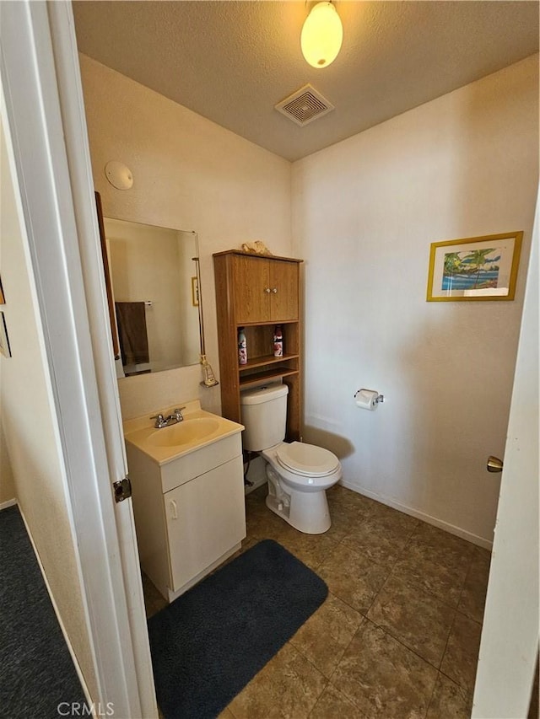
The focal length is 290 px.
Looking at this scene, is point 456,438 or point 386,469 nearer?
point 456,438

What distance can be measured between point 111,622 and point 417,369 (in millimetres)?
1811

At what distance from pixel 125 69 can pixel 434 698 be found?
287cm

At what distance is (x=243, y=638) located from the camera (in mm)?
1263

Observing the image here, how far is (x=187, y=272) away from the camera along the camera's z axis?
175 centimetres

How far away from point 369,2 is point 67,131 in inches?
48.8

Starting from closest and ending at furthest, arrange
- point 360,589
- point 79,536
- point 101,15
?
point 79,536 < point 101,15 < point 360,589

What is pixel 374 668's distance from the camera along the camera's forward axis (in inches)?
45.4

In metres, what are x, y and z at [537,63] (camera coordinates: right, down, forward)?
(1.18, -1.31, 1.29)

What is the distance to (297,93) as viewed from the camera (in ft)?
4.91

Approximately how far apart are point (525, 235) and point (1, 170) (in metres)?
2.00

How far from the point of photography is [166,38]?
120cm

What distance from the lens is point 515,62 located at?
1.34 m

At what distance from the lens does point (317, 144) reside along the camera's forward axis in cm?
201

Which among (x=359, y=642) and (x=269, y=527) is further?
(x=269, y=527)

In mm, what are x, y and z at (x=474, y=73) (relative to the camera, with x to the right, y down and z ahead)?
(978, -1367, 1403)

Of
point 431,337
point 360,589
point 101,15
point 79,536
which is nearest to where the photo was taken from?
point 79,536

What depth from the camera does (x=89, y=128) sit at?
4.38 feet

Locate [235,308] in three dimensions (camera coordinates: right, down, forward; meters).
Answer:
(-0.21, -0.31, 1.80)

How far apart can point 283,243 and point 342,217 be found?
1.58ft

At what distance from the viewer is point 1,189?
2.43 ft

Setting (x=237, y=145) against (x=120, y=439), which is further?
(x=237, y=145)

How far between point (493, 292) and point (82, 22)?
212 cm
